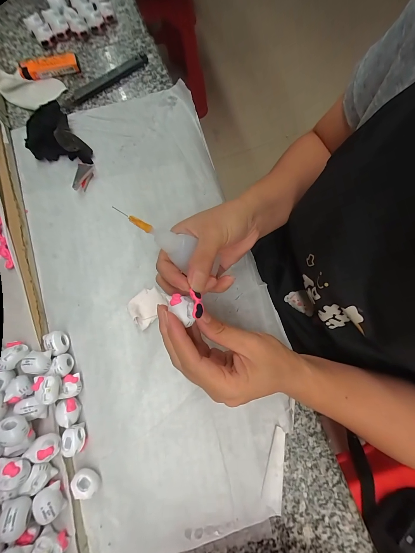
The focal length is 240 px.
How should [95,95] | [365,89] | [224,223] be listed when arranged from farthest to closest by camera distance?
[95,95] > [365,89] > [224,223]

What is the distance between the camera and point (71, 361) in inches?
9.67

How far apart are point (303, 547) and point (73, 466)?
0.23 metres

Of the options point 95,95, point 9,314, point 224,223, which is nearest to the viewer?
point 224,223

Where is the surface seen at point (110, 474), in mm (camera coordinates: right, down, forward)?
(-94, 192, 228)

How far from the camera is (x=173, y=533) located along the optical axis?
21.7 cm

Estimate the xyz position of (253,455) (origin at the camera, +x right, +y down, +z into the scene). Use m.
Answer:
(0.045, 0.177, 0.233)

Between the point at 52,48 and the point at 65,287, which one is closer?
the point at 65,287

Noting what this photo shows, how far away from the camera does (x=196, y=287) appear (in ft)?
0.58

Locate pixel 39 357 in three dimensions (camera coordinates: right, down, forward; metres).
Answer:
(-0.159, 0.077, 0.223)

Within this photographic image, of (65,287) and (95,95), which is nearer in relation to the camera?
(65,287)

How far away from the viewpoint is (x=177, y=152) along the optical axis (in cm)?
30.9

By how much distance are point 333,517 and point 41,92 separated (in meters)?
0.61

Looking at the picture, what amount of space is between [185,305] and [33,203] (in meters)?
0.26

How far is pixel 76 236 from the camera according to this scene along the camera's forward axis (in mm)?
284

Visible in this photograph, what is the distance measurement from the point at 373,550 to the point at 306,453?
0.318 feet

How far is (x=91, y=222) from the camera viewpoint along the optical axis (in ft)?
0.94

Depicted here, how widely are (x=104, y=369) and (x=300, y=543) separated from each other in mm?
248

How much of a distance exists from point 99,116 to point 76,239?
0.18 m

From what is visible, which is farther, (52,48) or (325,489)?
(52,48)

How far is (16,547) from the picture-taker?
182mm

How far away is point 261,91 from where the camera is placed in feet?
4.11

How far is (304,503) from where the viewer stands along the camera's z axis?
0.23m
